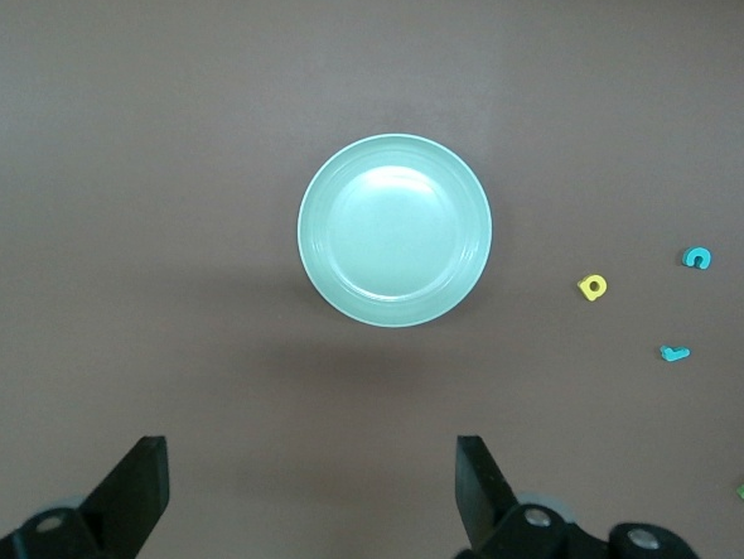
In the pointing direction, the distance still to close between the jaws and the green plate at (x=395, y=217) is 35.8 cm.
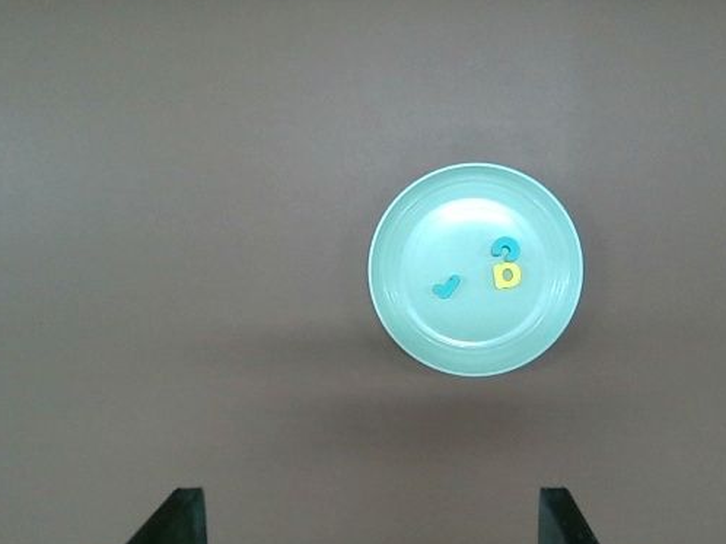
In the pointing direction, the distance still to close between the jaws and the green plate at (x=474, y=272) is 38.1 cm.
